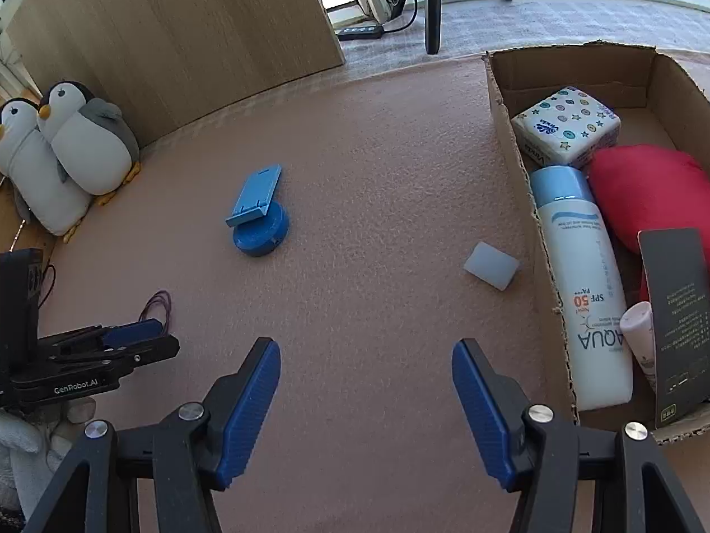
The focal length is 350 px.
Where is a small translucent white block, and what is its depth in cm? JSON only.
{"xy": [492, 265], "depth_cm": 19.9}
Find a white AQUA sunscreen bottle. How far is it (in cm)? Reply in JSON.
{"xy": [584, 292], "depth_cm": 14.7}
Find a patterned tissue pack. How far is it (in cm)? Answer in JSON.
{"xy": [568, 127], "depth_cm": 19.4}
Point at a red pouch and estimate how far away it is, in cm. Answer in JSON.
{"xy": [659, 197], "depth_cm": 13.6}
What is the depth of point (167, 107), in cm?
43.8
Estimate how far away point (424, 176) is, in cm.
25.9
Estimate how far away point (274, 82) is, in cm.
41.1
